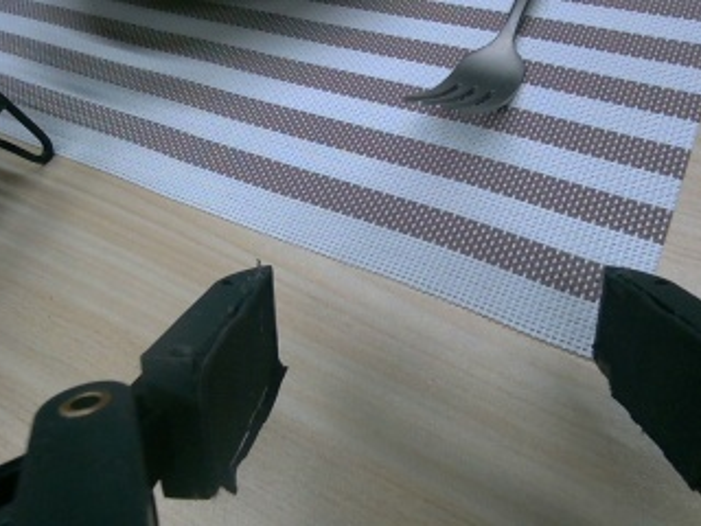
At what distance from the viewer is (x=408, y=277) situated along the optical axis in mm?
132

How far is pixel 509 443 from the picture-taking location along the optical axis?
10.7 cm

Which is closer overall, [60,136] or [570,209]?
[570,209]

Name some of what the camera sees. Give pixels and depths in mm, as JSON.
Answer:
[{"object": "silver metal fork", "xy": [478, 82], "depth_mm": 153}]

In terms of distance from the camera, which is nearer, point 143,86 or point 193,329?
point 193,329

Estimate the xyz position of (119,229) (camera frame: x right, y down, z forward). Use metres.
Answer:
(-0.077, -0.011, 0.166)

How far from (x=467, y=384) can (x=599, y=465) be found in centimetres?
3.4

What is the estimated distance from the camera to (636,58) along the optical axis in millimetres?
150

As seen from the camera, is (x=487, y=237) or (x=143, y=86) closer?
(x=487, y=237)

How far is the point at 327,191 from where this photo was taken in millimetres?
153

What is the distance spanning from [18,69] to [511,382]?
24.7cm

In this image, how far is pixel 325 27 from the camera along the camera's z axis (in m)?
0.19

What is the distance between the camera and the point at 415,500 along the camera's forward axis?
0.11m

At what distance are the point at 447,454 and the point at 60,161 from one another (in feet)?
0.57

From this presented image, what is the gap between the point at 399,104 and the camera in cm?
16.4

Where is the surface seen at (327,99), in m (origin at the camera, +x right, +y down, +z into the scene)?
(-0.008, -0.059, 0.172)

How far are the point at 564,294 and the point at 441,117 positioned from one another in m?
0.07

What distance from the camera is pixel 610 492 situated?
0.10 metres
